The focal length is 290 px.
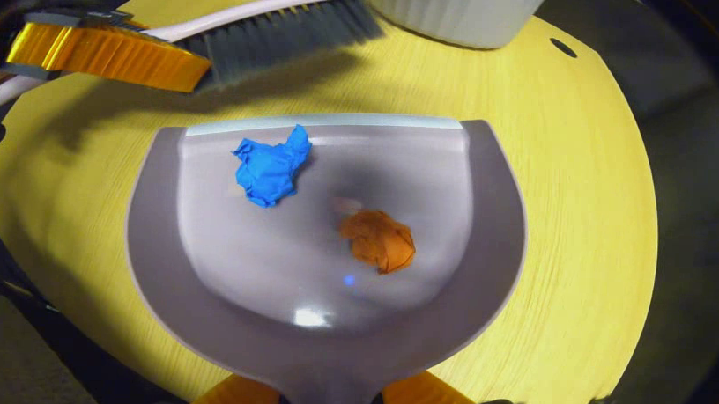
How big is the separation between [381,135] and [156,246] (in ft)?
0.492

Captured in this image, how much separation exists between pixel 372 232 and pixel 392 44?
20.6cm

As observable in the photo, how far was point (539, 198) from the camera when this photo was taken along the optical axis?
0.184m

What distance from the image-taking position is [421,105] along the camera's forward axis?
0.205 meters

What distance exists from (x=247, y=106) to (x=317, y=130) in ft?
0.279

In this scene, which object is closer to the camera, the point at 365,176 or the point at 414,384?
the point at 414,384

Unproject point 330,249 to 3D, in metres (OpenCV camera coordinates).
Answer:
(-0.016, 0.030, 0.154)

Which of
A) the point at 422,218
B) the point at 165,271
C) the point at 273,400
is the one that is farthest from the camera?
the point at 422,218

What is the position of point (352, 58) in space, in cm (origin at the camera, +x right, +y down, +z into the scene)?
(-0.3, -14.5, 22.2)

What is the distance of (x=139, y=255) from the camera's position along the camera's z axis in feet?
0.347

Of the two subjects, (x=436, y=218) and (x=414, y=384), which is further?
(x=436, y=218)

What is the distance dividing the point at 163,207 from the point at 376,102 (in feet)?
0.560

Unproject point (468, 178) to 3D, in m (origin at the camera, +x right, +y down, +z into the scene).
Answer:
(0.070, -0.018, 0.171)

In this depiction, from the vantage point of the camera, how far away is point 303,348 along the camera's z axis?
0.383ft

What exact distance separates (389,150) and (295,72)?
124 millimetres

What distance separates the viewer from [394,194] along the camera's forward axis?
0.542ft

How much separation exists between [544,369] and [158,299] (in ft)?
0.817

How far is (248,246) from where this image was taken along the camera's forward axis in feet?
0.495

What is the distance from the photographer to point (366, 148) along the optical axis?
170mm

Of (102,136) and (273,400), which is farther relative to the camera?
(102,136)

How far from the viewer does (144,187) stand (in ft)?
0.409

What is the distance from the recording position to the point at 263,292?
14.2cm

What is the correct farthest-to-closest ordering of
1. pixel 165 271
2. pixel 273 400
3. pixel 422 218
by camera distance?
1. pixel 422 218
2. pixel 165 271
3. pixel 273 400
